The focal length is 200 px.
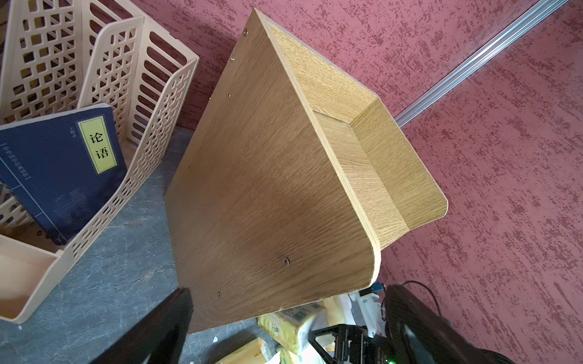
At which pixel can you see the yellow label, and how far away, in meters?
(97, 146), 0.314 meters

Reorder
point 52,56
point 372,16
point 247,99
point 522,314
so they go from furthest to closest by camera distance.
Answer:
point 522,314
point 372,16
point 52,56
point 247,99

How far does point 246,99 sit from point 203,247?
0.21 metres

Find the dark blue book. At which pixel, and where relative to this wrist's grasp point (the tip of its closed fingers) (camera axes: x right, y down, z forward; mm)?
(53, 182), offset (-326, -48, 187)

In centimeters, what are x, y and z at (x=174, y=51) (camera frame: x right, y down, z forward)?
(-18.8, -19.7, 33.4)

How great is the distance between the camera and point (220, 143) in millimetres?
270

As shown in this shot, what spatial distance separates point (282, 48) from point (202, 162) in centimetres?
18.8

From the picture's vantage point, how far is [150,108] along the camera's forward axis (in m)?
0.40

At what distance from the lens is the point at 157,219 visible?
42.7 centimetres

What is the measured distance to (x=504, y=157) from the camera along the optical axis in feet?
1.96

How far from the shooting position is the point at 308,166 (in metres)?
0.17

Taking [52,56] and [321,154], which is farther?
[52,56]

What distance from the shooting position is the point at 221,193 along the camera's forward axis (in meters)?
0.27

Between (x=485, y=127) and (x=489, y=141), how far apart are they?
45mm

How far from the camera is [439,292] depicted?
26.25 inches

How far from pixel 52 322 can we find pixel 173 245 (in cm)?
17.3

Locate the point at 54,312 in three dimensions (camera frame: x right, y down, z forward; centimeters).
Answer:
(-33.4, 17.5, 28.9)

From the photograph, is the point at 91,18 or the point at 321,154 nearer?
the point at 321,154

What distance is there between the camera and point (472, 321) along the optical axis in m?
0.60
